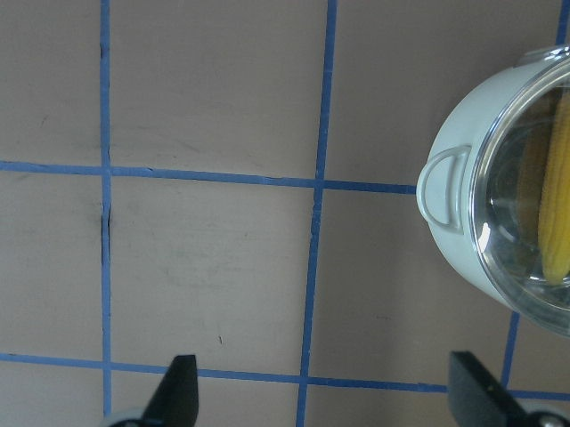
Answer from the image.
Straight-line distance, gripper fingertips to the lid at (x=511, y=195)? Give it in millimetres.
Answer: 352 millimetres
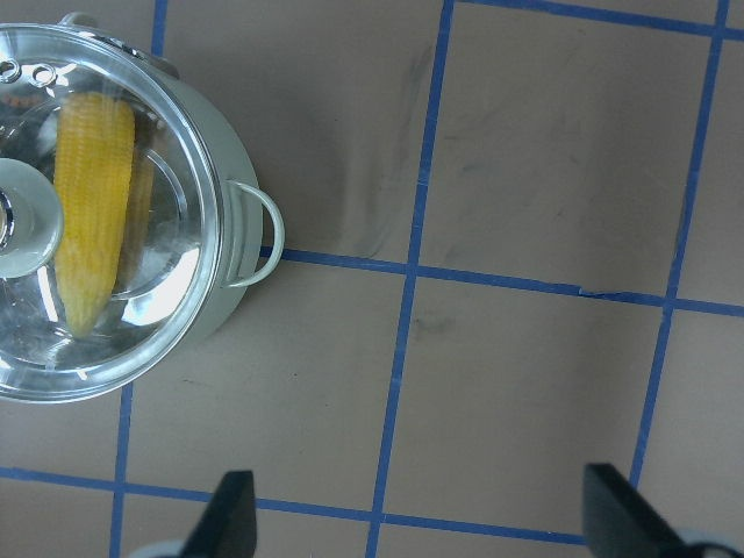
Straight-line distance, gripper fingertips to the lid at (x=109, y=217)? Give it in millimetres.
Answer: 314 millimetres
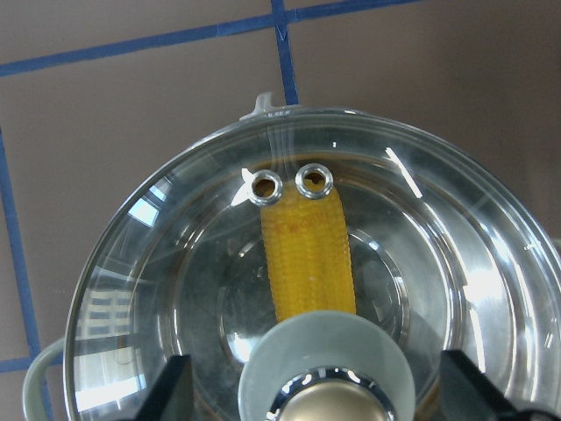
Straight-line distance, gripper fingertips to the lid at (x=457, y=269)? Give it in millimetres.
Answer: 126 millimetres
